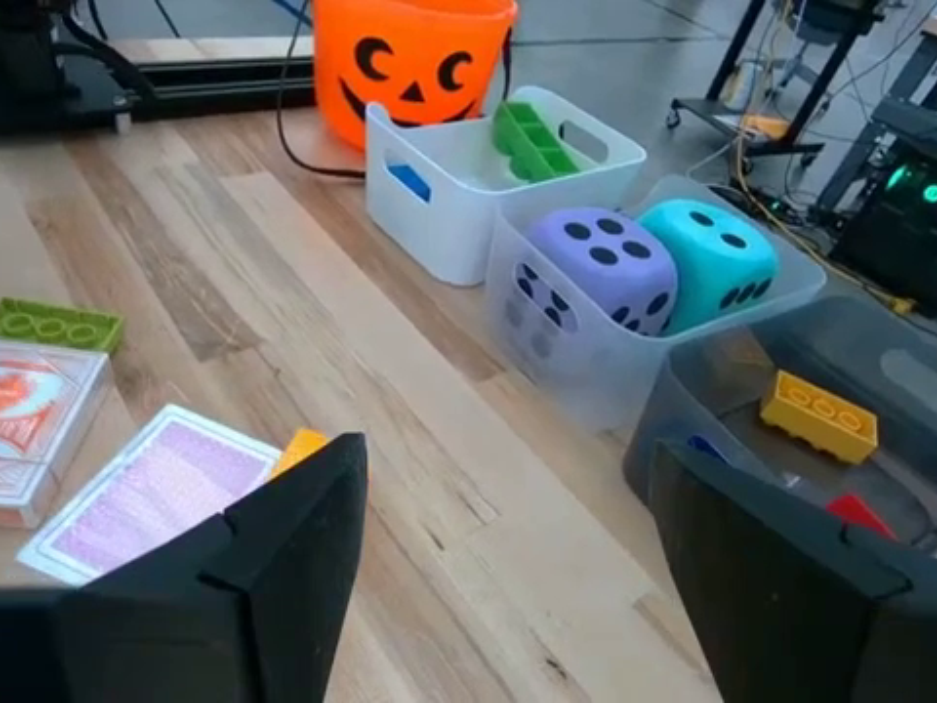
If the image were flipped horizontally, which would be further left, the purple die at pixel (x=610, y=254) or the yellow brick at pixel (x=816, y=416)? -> The yellow brick
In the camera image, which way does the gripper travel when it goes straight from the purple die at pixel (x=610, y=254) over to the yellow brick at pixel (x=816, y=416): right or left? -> Right
